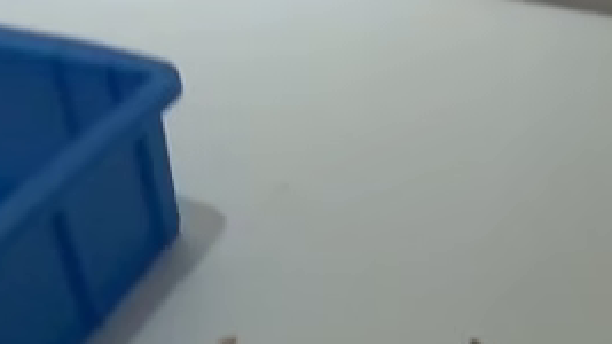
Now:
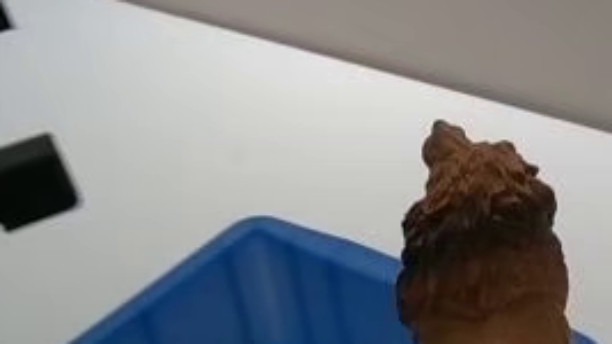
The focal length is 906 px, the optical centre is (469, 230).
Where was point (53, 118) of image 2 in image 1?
out of view
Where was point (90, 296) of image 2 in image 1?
out of view
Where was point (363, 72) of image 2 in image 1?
out of view
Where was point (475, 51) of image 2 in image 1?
out of view
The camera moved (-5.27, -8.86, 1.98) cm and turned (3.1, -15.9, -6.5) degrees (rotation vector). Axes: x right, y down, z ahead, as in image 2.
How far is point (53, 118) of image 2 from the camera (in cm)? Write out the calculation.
Match in image 1: out of view, so can't triangulate
Depth by eye ≈ 63.1 cm
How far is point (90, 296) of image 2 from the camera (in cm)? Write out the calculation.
Match in image 1: out of view, so can't triangulate
Depth by eye ≈ 47.5 cm
